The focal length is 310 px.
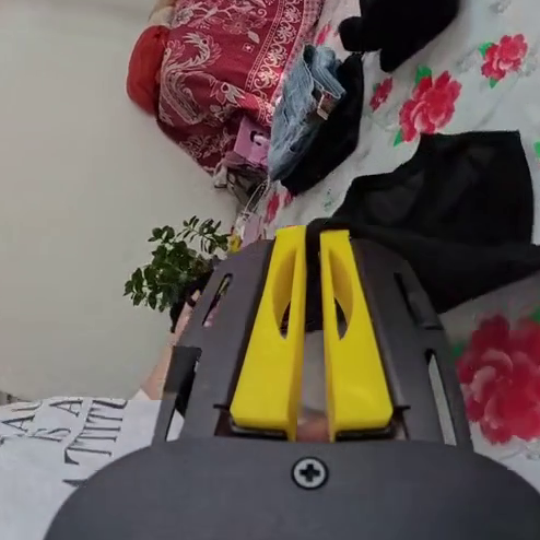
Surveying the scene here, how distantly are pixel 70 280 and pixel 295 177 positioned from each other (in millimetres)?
1577

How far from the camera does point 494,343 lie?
322 mm

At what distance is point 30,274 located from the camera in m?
1.651

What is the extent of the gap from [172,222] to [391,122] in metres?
1.556

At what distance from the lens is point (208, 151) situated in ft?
6.221

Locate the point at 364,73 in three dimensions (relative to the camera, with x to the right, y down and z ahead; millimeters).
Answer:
(285, -596, 793)

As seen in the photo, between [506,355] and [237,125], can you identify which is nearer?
[506,355]

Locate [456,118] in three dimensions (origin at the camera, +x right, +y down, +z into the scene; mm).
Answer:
(328, -262, 438)

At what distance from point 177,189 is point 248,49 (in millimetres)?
966

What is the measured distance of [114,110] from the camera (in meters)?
1.774

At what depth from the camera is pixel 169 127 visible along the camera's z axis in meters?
1.826

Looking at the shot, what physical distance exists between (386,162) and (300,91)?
1.268ft

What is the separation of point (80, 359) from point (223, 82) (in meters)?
1.820

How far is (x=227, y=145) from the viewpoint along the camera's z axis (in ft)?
5.399

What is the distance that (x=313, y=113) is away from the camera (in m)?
0.759

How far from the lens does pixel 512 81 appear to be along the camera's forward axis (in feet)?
1.056

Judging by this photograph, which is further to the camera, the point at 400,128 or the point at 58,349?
the point at 58,349

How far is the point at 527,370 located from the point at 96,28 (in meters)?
2.886

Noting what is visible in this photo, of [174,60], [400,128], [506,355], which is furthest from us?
[174,60]

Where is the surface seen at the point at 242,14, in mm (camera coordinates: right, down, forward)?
(-181, -1397, 1338)

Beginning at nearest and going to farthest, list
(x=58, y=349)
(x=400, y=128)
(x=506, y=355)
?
(x=506, y=355)
(x=400, y=128)
(x=58, y=349)

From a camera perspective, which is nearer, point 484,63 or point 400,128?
point 484,63

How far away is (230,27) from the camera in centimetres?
132.7
